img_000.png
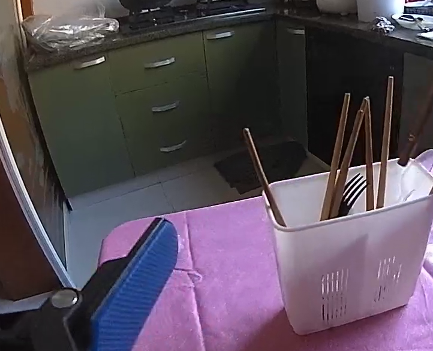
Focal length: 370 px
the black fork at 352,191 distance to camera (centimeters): 30.9
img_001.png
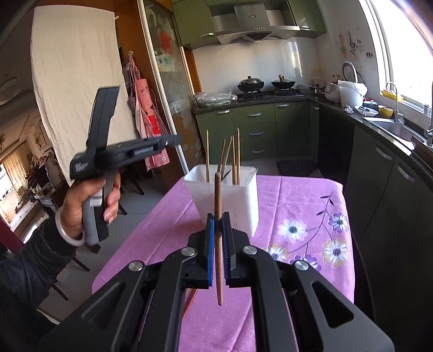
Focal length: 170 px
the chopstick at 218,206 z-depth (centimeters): 13.3
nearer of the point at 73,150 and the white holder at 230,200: white holder at 230,200
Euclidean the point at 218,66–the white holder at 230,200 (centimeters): 217.9
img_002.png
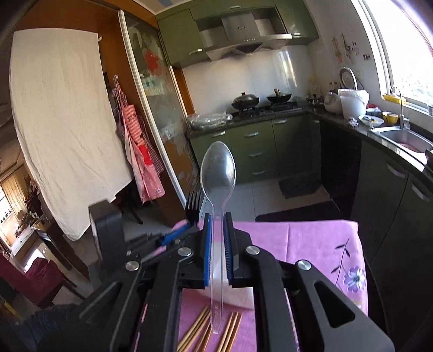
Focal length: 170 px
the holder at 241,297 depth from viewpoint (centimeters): 22.1
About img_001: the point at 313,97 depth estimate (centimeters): 136.5
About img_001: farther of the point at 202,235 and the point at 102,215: point at 102,215
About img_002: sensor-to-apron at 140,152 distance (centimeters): 116.3
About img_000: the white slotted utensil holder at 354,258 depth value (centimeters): 28.7
